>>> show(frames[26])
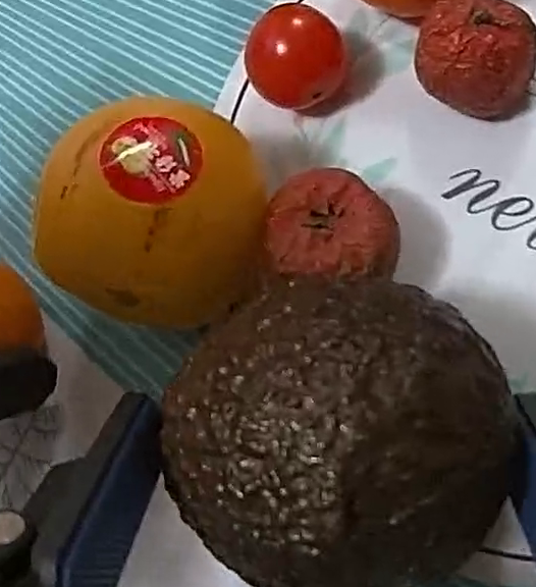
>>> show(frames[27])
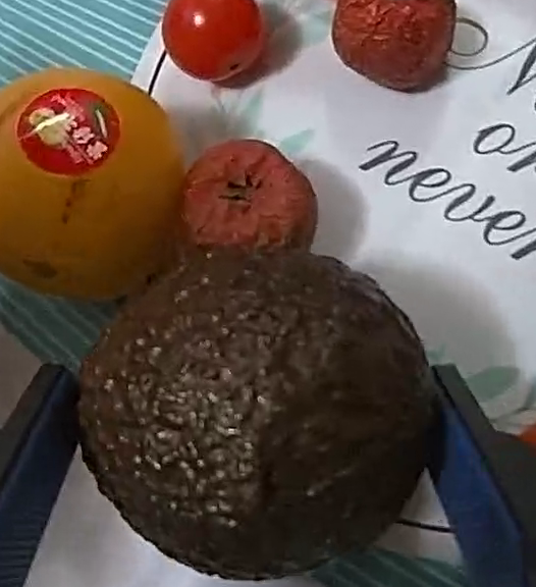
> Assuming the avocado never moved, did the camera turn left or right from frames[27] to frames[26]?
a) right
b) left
b
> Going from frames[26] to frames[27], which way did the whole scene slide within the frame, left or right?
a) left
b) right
a
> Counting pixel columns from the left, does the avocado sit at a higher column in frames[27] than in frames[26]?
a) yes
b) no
b
